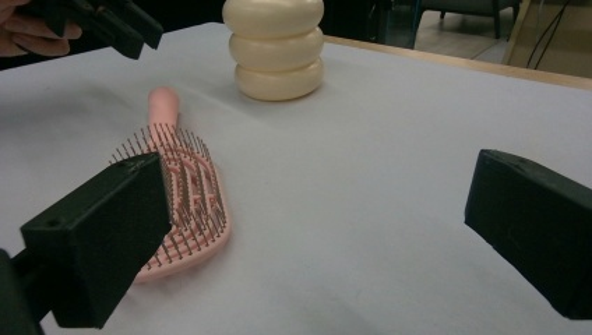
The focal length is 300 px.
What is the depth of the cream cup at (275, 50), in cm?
31.0
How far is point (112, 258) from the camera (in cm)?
6.4
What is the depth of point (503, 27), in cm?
301.9
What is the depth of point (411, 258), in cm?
16.0
